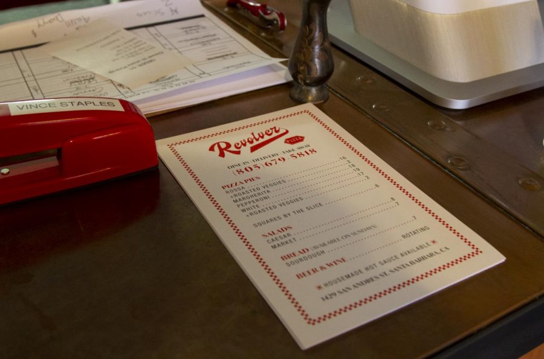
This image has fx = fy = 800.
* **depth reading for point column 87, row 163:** 20 inches
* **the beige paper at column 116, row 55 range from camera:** 26 inches
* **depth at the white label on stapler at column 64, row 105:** 20 inches
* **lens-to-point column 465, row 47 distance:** 24 inches
